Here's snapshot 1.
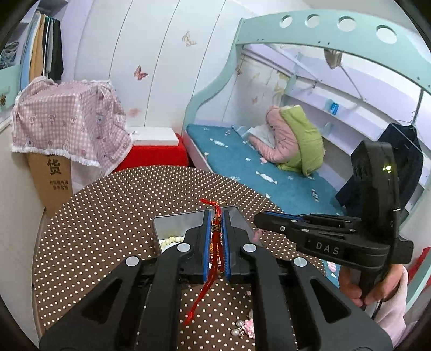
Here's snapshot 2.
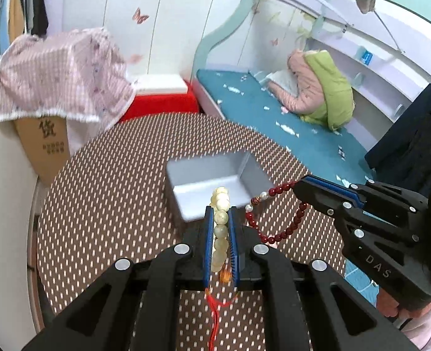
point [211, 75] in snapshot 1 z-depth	4 feet
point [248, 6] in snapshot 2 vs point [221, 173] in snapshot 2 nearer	point [221, 173] in snapshot 2
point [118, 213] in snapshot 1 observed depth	1 foot
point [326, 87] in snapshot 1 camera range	4 feet
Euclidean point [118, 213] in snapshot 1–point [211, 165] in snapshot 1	3 feet
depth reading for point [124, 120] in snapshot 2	4 feet
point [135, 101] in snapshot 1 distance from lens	4 feet
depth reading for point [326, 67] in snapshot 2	3 feet
